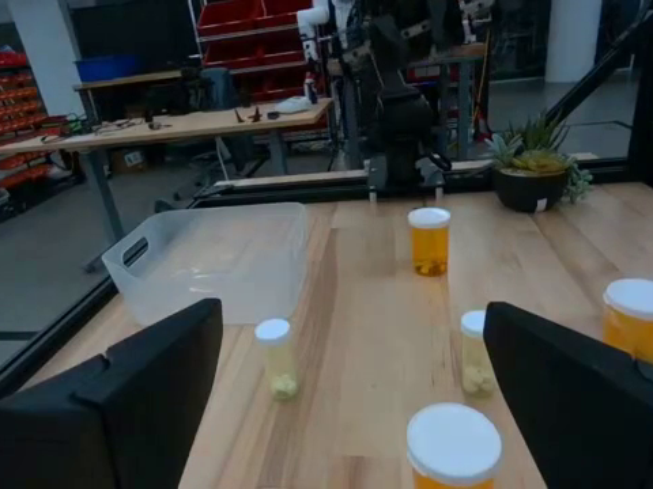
How much approach distance remains between the fingertips and the round white cap @ (430, 218)? (in centimeters) A rough figure will do. -> 36 cm.
What side-to-side motion aligns the claw with the round white cap @ (430, 218)? (in centimeters) A rough figure will do. -> 10 cm right.
